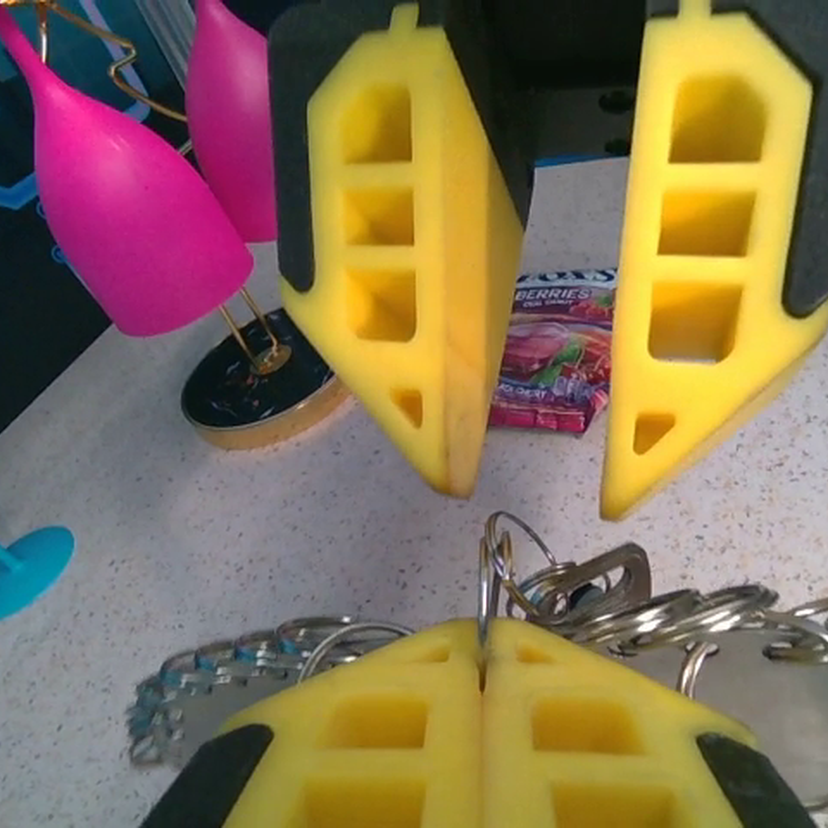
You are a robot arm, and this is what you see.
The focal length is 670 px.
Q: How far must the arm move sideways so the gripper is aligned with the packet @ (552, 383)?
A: 4.1 cm right.
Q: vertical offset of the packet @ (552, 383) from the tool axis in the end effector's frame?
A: 9.7 cm down.
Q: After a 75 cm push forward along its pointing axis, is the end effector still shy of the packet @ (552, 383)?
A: No.
